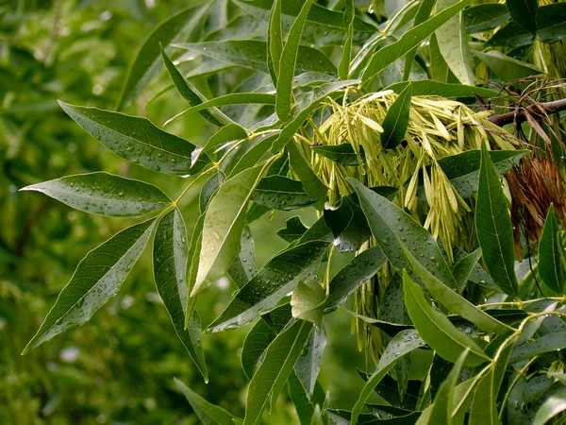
the green leaf @ column 177, row 283 span ... 9.4 cm
the pale yellow-green seed bunch @ column 407, row 157 depth (from camera) ... 59.0 cm
distance camera to the green leaf @ column 177, row 283 ... 60.7 cm
